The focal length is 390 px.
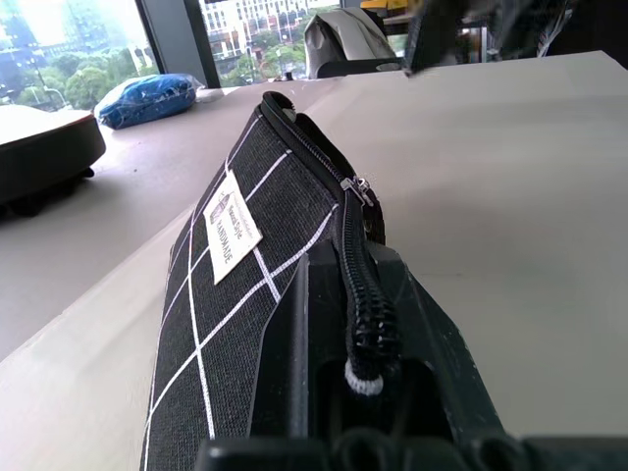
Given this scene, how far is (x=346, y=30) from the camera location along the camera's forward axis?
1.003m

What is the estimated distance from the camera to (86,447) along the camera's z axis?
15.4 cm

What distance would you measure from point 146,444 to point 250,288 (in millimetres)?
76

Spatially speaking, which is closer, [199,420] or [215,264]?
[199,420]

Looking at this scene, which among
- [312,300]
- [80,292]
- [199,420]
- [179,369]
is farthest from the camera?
[80,292]

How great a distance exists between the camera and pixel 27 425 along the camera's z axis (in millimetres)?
168

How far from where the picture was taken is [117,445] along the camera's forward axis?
153 millimetres

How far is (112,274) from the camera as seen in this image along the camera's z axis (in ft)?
0.858

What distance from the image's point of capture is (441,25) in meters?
0.193

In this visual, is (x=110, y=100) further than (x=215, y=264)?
Yes

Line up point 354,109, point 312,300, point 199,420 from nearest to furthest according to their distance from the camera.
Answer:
1. point 312,300
2. point 199,420
3. point 354,109

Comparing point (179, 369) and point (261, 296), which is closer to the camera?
point (261, 296)

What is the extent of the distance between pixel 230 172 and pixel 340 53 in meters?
0.934

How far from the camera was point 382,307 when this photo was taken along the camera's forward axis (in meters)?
0.066

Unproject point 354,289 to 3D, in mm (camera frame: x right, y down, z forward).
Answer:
(8, 9, 70)

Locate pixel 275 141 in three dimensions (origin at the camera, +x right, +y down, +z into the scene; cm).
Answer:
(-1.6, -4.1, 16.4)

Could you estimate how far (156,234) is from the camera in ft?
0.983

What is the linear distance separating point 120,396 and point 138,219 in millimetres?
189

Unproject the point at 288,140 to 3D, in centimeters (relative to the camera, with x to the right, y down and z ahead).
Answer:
(-1.0, -3.9, 15.6)

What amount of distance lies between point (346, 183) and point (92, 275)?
0.726 feet

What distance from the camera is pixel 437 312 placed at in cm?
7.1

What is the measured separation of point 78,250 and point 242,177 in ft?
0.651

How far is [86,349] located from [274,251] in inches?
5.59
